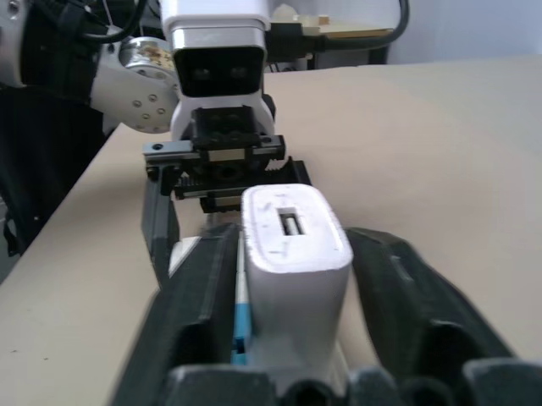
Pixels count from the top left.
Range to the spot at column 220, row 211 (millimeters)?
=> 205
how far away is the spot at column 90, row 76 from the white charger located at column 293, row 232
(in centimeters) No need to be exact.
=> 20
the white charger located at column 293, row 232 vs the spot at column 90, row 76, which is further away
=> spot at column 90, row 76
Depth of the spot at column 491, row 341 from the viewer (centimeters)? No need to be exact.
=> 6
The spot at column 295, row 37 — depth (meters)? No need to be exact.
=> 0.17
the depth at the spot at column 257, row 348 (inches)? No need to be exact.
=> 3
